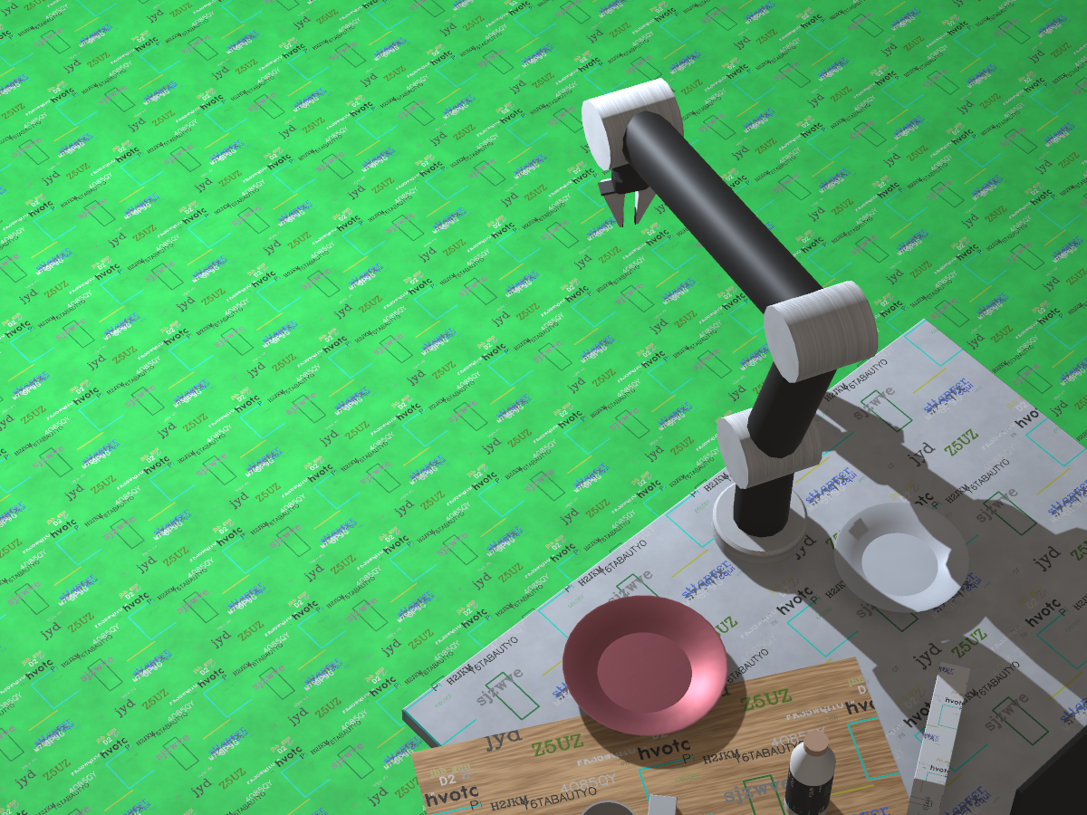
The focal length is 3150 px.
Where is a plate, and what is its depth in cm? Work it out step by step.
Pixel: (901, 557)
Opposite edges: (834, 556), (967, 556)
Span in pixels = 967 − 834 = 133 px
Real span ≈ 17.7 cm
Distance from the camera = focal length × real span ÷ span in pixels = 3150 × 17.7 ÷ 133 = 419.2 cm
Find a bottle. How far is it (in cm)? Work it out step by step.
Pixel: (810, 776)
Opposite edges: (789, 770), (832, 777)
Span in pixels = √((832 − 789)² + (777 − 770)²) = 44 px
Real span ≈ 5.3 cm
Distance from the camera = focal length × real span ÷ span in pixels = 3150 × 5.3 ÷ 44 = 379.4 cm
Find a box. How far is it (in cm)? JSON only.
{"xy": [938, 740], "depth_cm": 391.8}
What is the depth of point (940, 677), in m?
3.974
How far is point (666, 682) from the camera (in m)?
4.073
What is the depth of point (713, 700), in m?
4.037
